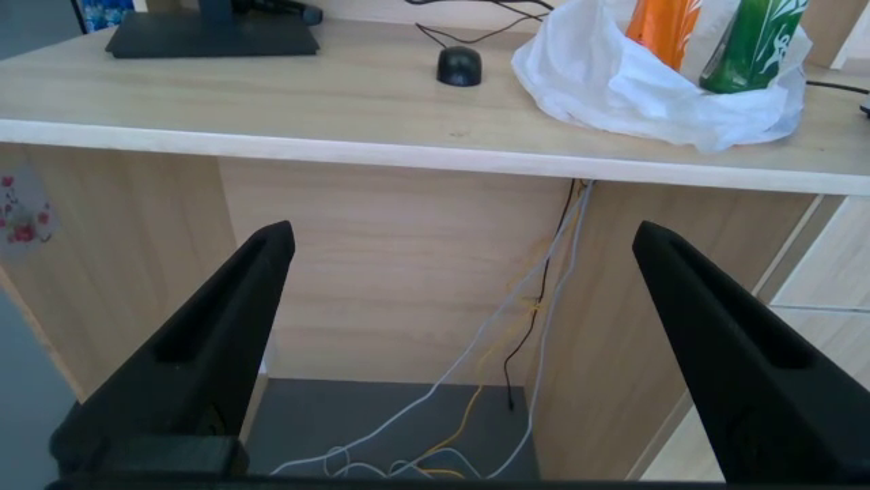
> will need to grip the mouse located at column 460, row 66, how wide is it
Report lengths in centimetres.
My estimate is 4.9cm.
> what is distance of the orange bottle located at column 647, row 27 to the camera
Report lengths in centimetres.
44.4cm, roughly.
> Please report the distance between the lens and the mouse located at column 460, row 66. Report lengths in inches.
It's roughly 19.2in from the lens.
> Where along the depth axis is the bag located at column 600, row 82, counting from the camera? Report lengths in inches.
It's roughly 14.4in from the lens.
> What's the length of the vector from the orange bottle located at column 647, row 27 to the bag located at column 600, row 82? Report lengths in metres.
~0.140m
